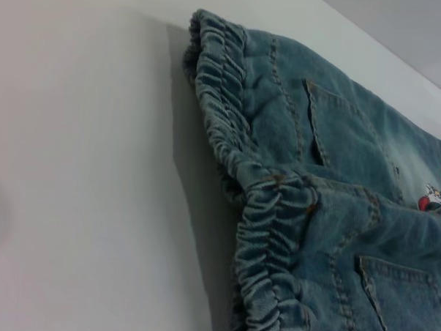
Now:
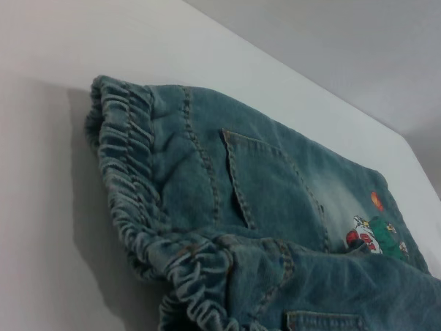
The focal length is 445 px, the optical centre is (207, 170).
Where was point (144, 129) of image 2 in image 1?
[237, 63]
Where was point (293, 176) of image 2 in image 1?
[370, 135]
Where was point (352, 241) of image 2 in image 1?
[427, 205]
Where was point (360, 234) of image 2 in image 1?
[431, 202]
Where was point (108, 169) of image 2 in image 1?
[204, 95]
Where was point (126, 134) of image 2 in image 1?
[221, 66]
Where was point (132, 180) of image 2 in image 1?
[225, 108]
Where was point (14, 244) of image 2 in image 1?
[126, 151]
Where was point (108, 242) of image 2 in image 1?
[201, 165]
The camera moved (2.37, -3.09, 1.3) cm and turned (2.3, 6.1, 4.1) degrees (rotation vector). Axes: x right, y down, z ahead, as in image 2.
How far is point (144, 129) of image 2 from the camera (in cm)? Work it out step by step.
Match in image 1: (237, 63)
Lens distortion: small
With the camera's turn undone = (237, 63) rotated by (-2.3, -6.1, -4.1) degrees = (183, 82)
Parallax in y = 82 - 129 = -47 px
Pixels from centre = 82 - 170 = -88 px
Depth = (focal length * move down - pixels from centre * move ahead) / parallax = (445 * (-3.09) - (-88) * 1.3) / (-47) = (-1375.05 - (-114.4)) / (-47) = -1260.65 / (-47) = 26.8 cm
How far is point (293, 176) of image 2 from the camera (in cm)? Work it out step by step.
Match in image 1: (370, 135)
Lens distortion: small
With the camera's turn undone = (370, 135) rotated by (-2.3, -6.1, -4.1) degrees = (316, 144)
Parallax in y = 144 - 176 = -32 px
Pixels from centre = 144 - 170 = -26 px
Depth = (focal length * move down - pixels from centre * move ahead) / parallax = (445 * (-3.09) - (-26) * 1.3) / (-32) = (-1375.05 - (-33.8)) / (-32) = -1341.25 / (-32) = 41.9 cm
